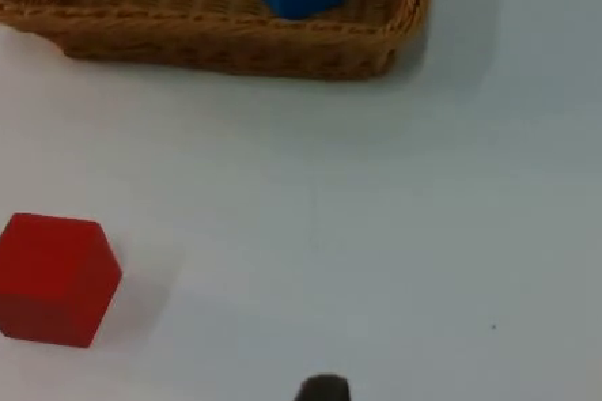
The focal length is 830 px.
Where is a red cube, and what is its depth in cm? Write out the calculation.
Pixel: (46, 280)
Opposite edges: (39, 340), (55, 217)
Size in the image = sqrt((55 - 39)**2 + (340 - 217)**2) = 124 px
Actual size ~ 6.5 cm
Depth = focal length * actual size / size in the image = 830 * 6.5 / 124 = 43.5 cm
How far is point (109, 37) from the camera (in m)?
0.55
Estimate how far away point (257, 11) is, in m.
0.60
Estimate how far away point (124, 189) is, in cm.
50.9
